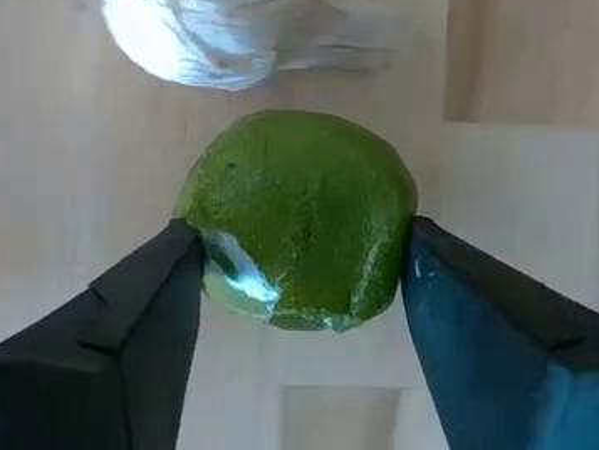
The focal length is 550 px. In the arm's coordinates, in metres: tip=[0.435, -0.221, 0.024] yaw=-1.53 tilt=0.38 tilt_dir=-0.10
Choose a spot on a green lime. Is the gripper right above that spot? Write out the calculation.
Green lime: at (297, 195)
Going straight down, the gripper lands at: (305, 247)
Offset right in the picture: about -0.003 m
Offset up in the picture: about 0.011 m
Picture right, in the arm's axes = (cos(yaw), sin(yaw)) = (cos(-1.53), sin(-1.53)) = (0.041, -0.999)
Picture up, in the arm's axes = (-sin(yaw), cos(yaw)) = (0.999, 0.041)
Move = offset right * picture right + offset up * picture up = -0.003 * (0.041, -0.999) + 0.011 * (0.999, 0.041) = (0.011, 0.003) m
Target = tip + move = (0.435, -0.221) + (0.011, 0.003) = (0.446, -0.218) m
Length of the move = sqrt(0.011^2 + 0.003^2) = 0.011 m
Lined up (within 0.02 m)? 0.011 < 0.02, so yes
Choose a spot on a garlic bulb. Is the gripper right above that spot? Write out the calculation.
Garlic bulb: at (212, 20)
Going straight down, the gripper lands at: (305, 247)
Offset right in the picture: about -0.018 m
Offset up in the picture: about 0.043 m
Picture right, in the arm's axes = (cos(yaw), sin(yaw)) = (cos(-1.53), sin(-1.53)) = (0.041, -0.999)
Picture up, in the arm's axes = (-sin(yaw), cos(yaw)) = (0.999, 0.041)
Move = offset right * picture right + offset up * picture up = -0.018 * (0.041, -0.999) + 0.043 * (0.999, 0.041) = (0.042, 0.020) m
Target = tip + move = (0.435, -0.221) + (0.042, 0.020) = (0.477, -0.201) m
Length of the move = sqrt(0.042^2 + 0.020^2) = 0.047 m
Lined up (within 0.02 m)? 0.047 >= 0.02, so no
